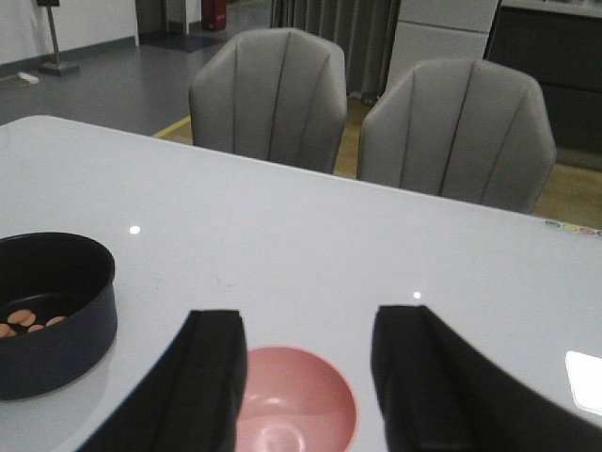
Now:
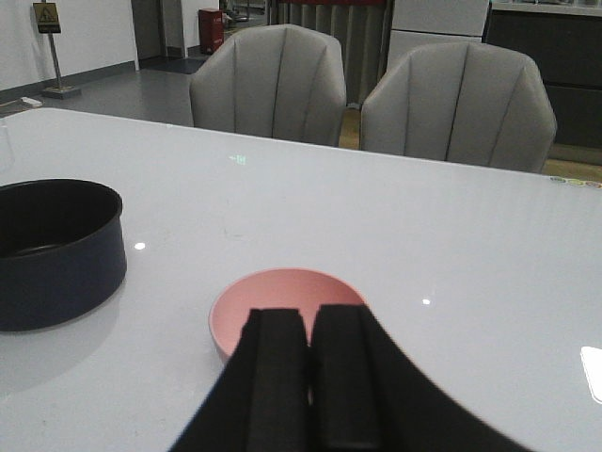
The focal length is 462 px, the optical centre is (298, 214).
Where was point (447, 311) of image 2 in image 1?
hidden
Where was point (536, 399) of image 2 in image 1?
out of view
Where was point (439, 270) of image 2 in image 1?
hidden
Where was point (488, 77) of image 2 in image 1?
[491, 99]
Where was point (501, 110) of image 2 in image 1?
[502, 133]
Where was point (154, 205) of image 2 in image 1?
[148, 244]
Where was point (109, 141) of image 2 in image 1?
[105, 160]
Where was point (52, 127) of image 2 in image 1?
[47, 140]
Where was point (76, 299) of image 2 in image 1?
[66, 370]
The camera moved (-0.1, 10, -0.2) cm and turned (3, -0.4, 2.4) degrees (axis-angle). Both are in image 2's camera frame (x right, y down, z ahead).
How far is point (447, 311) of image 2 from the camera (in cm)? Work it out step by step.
Match in image 1: hidden, so can't triangulate
Depth: about 48.1 cm
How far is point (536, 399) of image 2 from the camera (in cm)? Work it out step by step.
Match in image 1: out of view, so can't triangulate
Depth: about 38.4 cm
